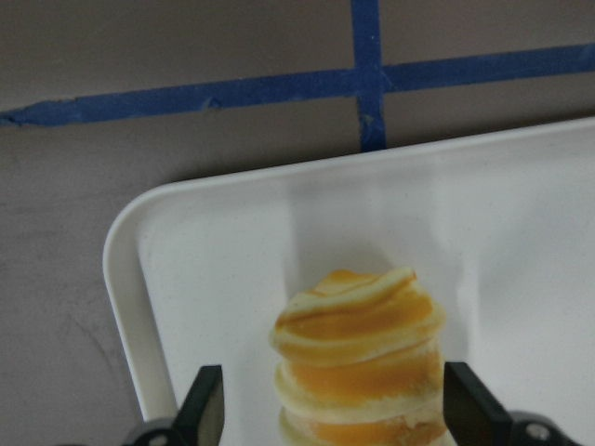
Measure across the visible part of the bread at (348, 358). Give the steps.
Real span ≈ 5.8 cm
Edge pixels: (280, 360), (441, 356)
Apparent span = √((441 − 280)² + (360 − 356)²) = 161 px
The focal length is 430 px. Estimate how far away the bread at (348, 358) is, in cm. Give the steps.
Distance from the camera = focal length × real span / apparent span = 430 × 5.8 / 161 = 15.5 cm
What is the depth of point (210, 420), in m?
0.13
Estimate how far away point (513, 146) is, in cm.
16.5
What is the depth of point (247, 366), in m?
0.19
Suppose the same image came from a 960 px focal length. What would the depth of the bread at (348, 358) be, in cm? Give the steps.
Distance from the camera = focal length × real span / apparent span = 960 × 5.8 / 161 = 34.6 cm
